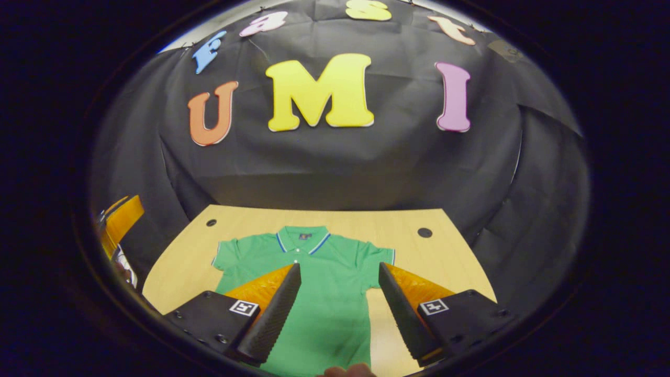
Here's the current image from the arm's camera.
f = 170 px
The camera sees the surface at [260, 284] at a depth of 10 cm.
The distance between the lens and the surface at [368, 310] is 27 cm.
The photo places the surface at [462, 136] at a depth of 45 cm.
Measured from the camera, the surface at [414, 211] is 62 cm away.
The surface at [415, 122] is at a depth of 46 cm.
